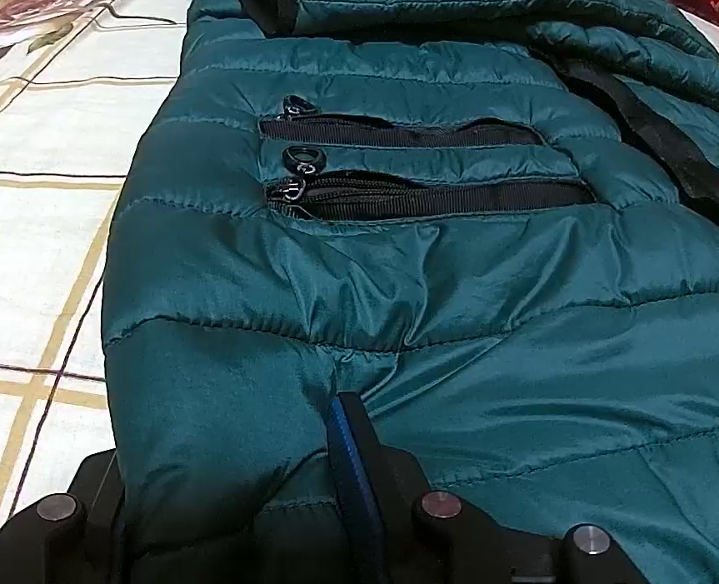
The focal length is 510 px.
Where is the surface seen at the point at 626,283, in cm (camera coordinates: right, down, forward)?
(7.7, -0.2, 13.3)

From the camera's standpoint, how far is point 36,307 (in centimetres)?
14.3

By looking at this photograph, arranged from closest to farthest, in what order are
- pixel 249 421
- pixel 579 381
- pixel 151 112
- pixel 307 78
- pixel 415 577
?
1. pixel 415 577
2. pixel 249 421
3. pixel 579 381
4. pixel 307 78
5. pixel 151 112

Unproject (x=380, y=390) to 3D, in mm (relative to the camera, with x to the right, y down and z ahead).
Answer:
(5, 21, 110)

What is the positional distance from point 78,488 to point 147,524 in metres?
0.014

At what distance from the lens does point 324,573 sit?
0.080 metres

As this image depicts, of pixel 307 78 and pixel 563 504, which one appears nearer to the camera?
pixel 563 504

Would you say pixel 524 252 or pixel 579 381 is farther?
pixel 524 252

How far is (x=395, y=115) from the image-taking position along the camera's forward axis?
0.193 m

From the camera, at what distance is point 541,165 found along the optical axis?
171 millimetres

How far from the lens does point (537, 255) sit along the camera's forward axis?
13.6 cm

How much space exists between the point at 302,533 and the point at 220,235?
0.072 m

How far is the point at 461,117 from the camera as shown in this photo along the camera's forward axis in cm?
19.9

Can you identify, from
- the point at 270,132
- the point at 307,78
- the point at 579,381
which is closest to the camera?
the point at 579,381

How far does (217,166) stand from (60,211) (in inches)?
3.20

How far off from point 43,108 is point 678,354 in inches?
11.79

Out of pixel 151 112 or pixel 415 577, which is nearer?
pixel 415 577

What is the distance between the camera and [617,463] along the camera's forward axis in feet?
0.357

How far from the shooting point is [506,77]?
0.229 metres

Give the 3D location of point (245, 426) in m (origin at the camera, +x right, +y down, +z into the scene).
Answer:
(-0.021, 0.025, 0.091)

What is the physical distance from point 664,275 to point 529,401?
0.065m

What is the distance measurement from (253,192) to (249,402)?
0.067 metres

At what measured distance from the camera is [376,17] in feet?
0.738
